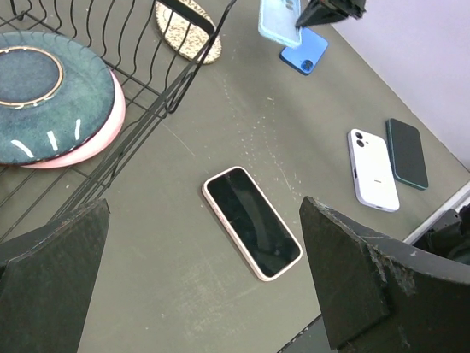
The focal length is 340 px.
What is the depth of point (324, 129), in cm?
59.5
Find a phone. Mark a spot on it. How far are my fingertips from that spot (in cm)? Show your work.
Where the fingertips would meet: at (203, 207), depth ≈ 14.9 cm
Phone: at (261, 236), depth ≈ 43.3 cm
Ahead = object depth − fingertip depth = 43.3 − 14.9 = 28.4 cm
Right of the fingertips ≈ 7.8 cm
Down from the fingertips ≈ 7.5 cm
Distance = √(ahead² + right² + down²) = √(28.4² + 7.8² + 7.5²) = 30.4 cm
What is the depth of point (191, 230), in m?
0.420
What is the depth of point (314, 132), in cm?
58.1
